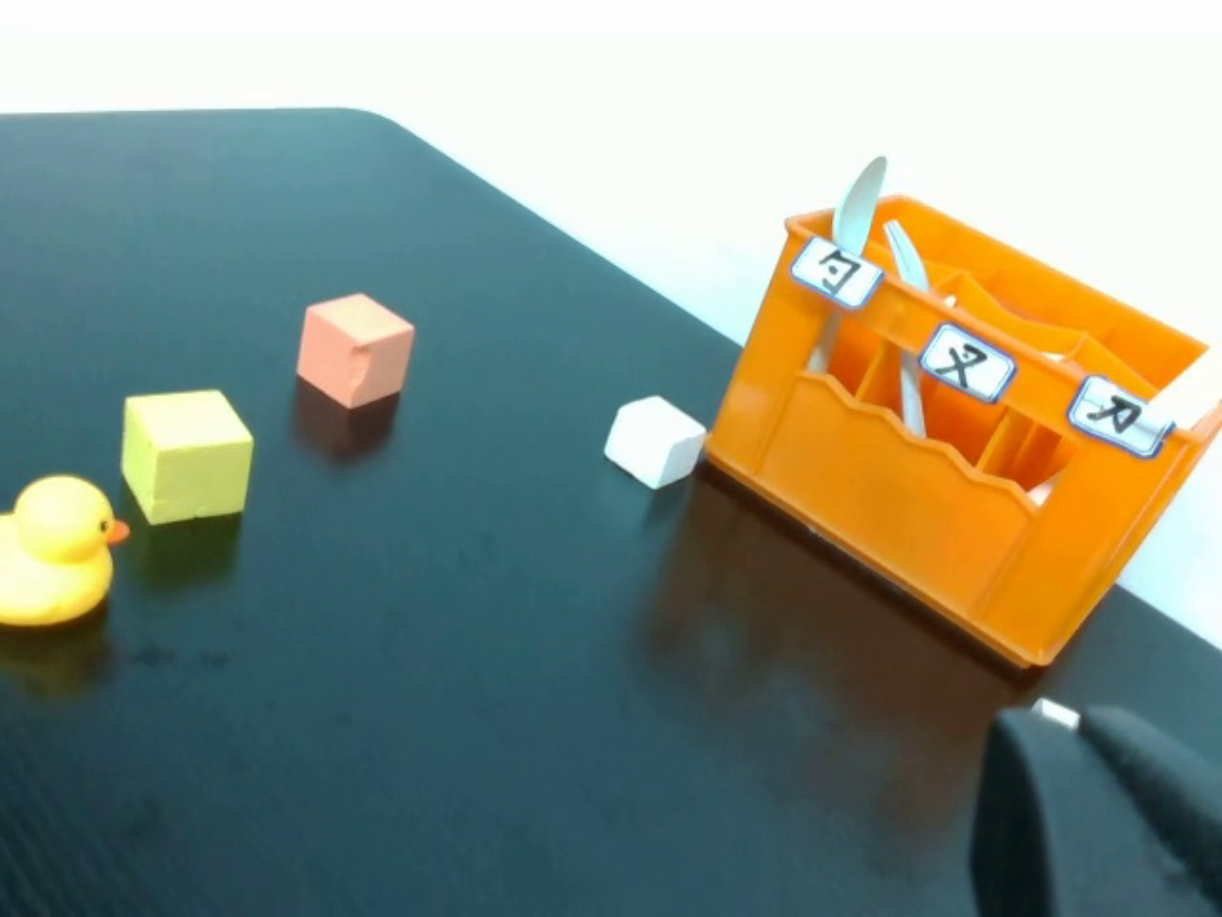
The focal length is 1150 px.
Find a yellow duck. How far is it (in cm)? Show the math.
Position in the image: (62, 530)
Edge pixels: (64, 476), (64, 619)
Size in the image = 619 - 476 = 143 px
Physical size ≈ 4.7 cm
Distance = focal length * physical size / size in the image = 1150 * 4.7 / 143 = 37.8 cm
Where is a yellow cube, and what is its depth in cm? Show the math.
Position in the image: (188, 447)
Edge pixels: (122, 462), (253, 452)
Size in the image = sqrt((253 - 122)^2 + (462 - 452)^2) = 131 px
Physical size ≈ 5.0 cm
Distance = focal length * physical size / size in the image = 1150 * 5.0 / 131 = 43.9 cm
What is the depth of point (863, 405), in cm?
55.0
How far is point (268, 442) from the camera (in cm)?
50.3
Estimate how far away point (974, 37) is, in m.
0.63
